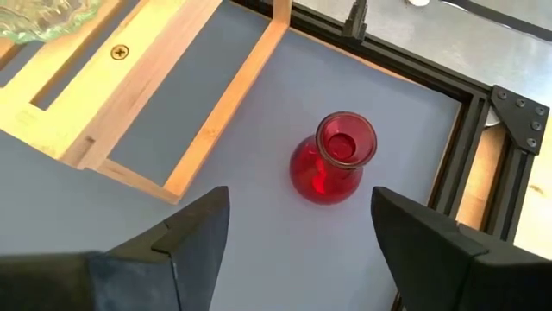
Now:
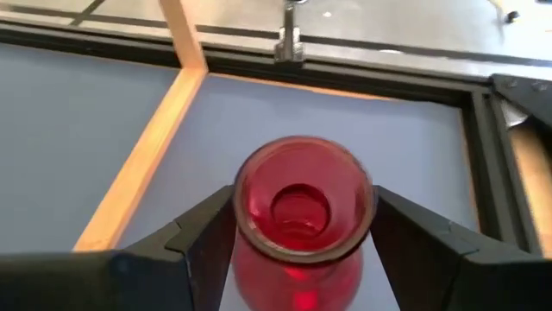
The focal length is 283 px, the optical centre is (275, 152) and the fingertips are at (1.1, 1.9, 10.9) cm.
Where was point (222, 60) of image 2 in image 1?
[304, 21]
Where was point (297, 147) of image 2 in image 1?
[352, 118]
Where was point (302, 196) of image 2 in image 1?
[345, 140]
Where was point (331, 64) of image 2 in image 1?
[384, 46]
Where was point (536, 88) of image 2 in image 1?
[518, 104]
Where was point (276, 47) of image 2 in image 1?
[346, 22]
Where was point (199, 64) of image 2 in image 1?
[286, 20]
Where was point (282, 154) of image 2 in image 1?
[344, 119]
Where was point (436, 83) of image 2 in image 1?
[452, 81]
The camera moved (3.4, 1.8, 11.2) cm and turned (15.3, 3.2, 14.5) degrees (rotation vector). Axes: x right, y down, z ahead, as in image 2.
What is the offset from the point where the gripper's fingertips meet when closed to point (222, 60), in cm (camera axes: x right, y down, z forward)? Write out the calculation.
Same point in image 1: (304, 21)
Lens distortion: small
With the camera's turn undone = (304, 21) rotated by (-15.3, -3.2, -14.5) degrees = (265, 103)
Shift in x = 265 - 222 = 43 px
Pixels from centre = 265 - 275 = -10 px
Depth = (focal length * move right - pixels from centre * move ahead) / shift = (283 * 3.4 - (-10) * 11.2) / 43 = (962.2 - (-112)) / 43 = 1074.2 / 43 = 25.0 cm
Right of the camera = (x - centre x) * depth / focal length = (222 - 275) * 25.0 / 283 = -4.7 cm
Down from the camera = (y - centre y) * depth / focal length = (60 - 152) * 25.0 / 283 = -8.1 cm
From the fingertips = (right, down, depth) - fingertips = (-4.7, -8.1, 25.0) - (1.1, 1.9, 10.9) = (-5.8, -10.0, 14.1) cm
If I closed now, would that point be between the fingertips? no
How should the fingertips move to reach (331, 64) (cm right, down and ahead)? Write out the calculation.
Same point in image 1: (384, 46)
Lens distortion: small
With the camera's turn undone = (384, 46) rotated by (-15.3, -3.2, -14.5) degrees = (341, 107)
Shift in y = 107 - 64 = 43 px
Pixels from centre = 107 - 152 = -45 px
Depth = (focal length * move down - pixels from centre * move ahead) / shift = (283 * 1.8 - (-45) * 11.2) / 43 = (509.4 - (-504)) / 43 = 1013.4 / 43 = 23.6 cm
Right of the camera = (x - centre x) * depth / focal length = (331 - 275) * 23.6 / 283 = 4.7 cm
Down from the camera = (y - centre y) * depth / focal length = (64 - 152) * 23.6 / 283 = -7.3 cm
From the fingertips = (right, down, depth) - fingertips = (4.7, -7.3, 23.6) - (1.1, 1.9, 10.9) = (3.6, -9.2, 12.7) cm
If I closed now, would that point be between the fingertips? no
